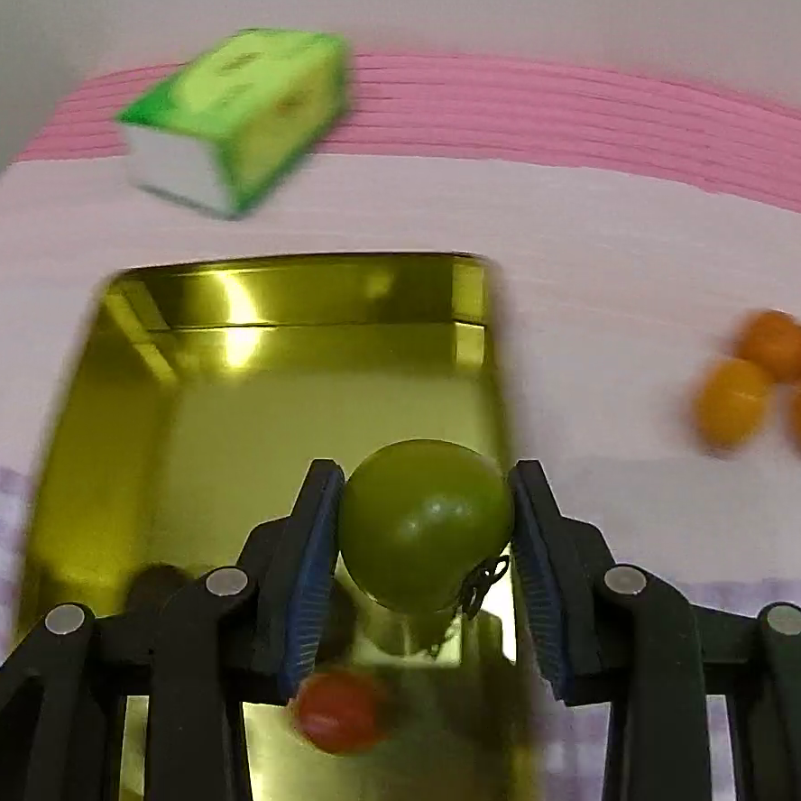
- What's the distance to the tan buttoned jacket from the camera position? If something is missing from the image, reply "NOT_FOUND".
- NOT_FOUND
- Give the pixel coordinates of a green tomato. If something is missing from the image, reply "NOT_FOUND".
- (425, 522)
- At which pixel can you see the green tissue pack, and how far away, in cm? If something is missing from the image, reply "NOT_FOUND".
- (242, 126), 27.6 centimetres
- Give a pixel on the open gold tin, and its distance along the optical axis in cm. If something is missing from the image, reply "NOT_FOUND".
- (286, 298), 24.1 centimetres
